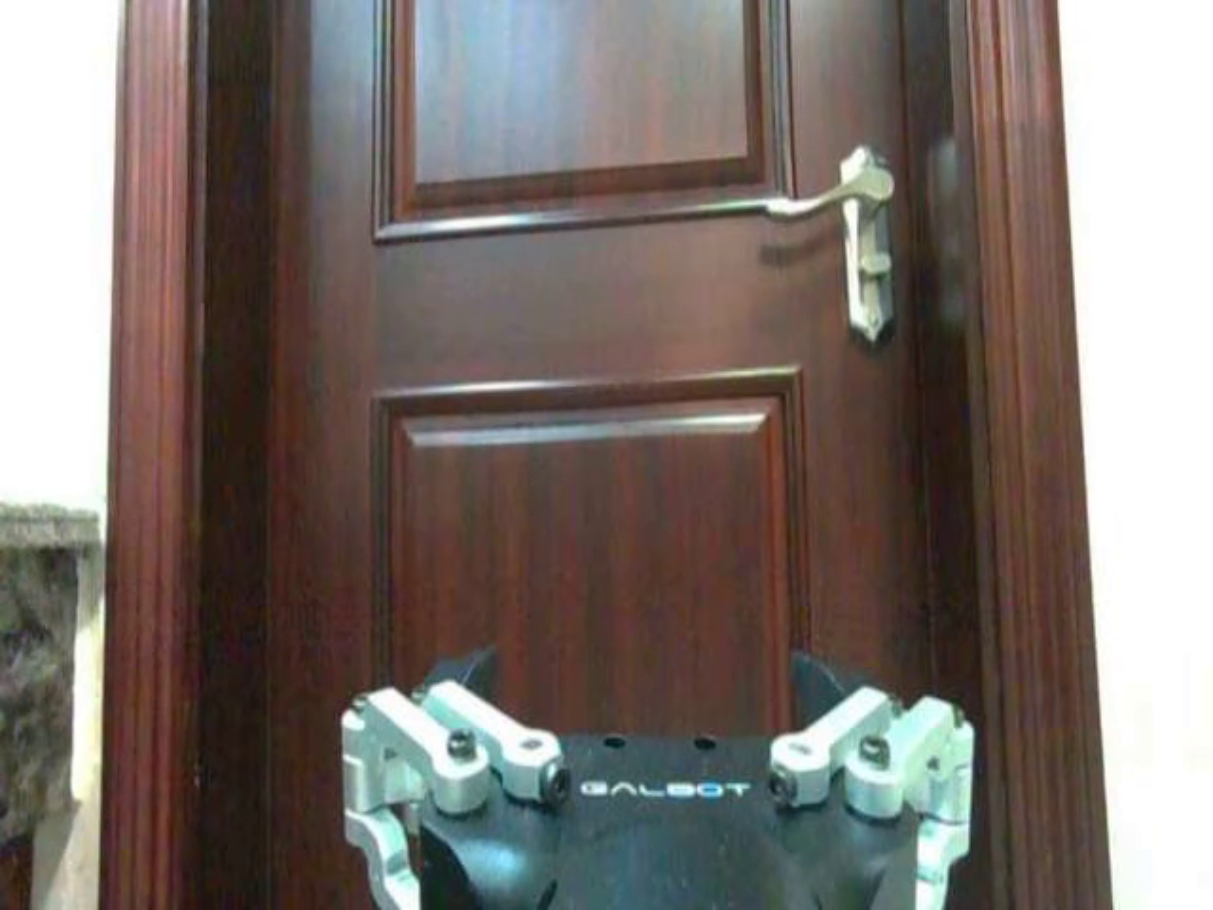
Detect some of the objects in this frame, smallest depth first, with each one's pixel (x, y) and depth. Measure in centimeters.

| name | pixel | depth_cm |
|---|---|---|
| silver door handle | [865, 190] | 59.7 |
| brown wooden door | [554, 385] | 64.6 |

